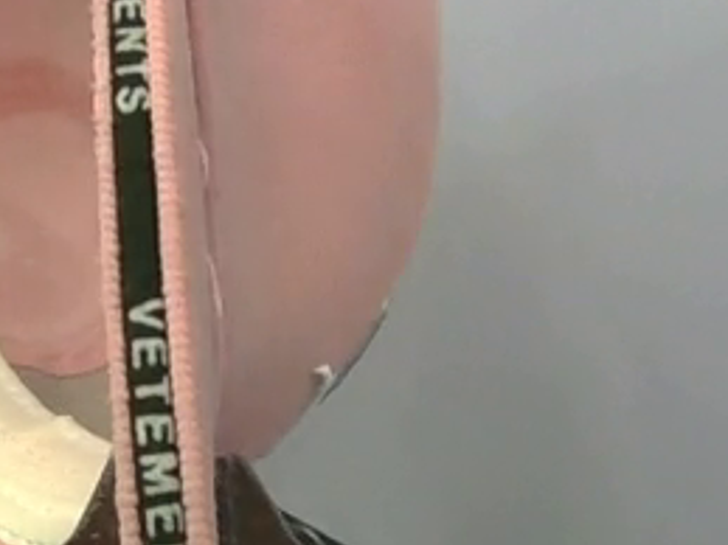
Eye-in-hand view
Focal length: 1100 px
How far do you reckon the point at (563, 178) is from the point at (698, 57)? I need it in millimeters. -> 94 millimeters
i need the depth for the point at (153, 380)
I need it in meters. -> 0.092 meters
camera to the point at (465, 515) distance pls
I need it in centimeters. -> 72.5 centimeters
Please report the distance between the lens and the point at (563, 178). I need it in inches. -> 24.2 inches
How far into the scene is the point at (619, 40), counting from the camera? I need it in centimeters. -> 57.5 centimeters
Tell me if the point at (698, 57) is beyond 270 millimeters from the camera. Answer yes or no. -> yes
